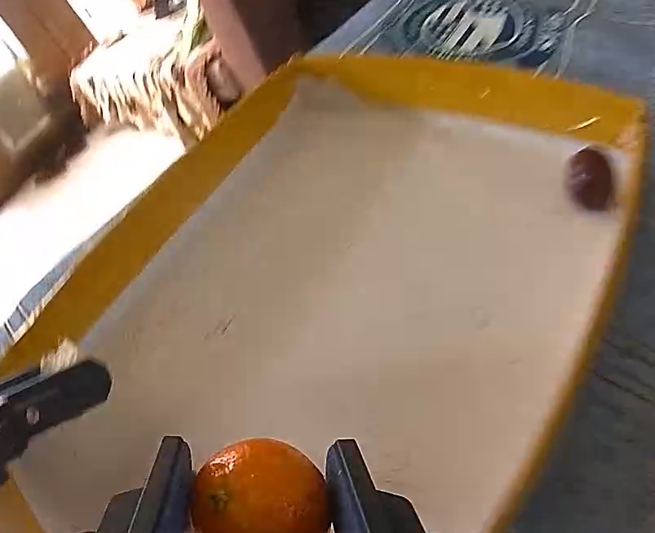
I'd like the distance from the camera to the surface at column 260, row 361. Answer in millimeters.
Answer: About 217 mm from the camera.
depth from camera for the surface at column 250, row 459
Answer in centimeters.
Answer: Approximately 10.2 cm.
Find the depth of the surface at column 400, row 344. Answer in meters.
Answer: The surface at column 400, row 344 sits about 0.203 m away.
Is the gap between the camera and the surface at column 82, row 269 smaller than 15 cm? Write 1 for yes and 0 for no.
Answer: 0
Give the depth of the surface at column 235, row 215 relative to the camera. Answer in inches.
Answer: 11.3 in or so.
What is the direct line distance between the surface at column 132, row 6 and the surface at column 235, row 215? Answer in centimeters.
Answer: Around 323.3 cm.
